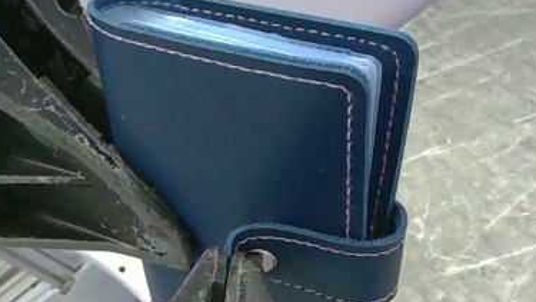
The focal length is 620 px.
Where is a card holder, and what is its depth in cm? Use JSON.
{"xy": [257, 95], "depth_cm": 13.3}
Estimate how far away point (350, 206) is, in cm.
14.2
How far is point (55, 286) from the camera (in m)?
0.824
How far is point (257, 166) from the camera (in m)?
0.145
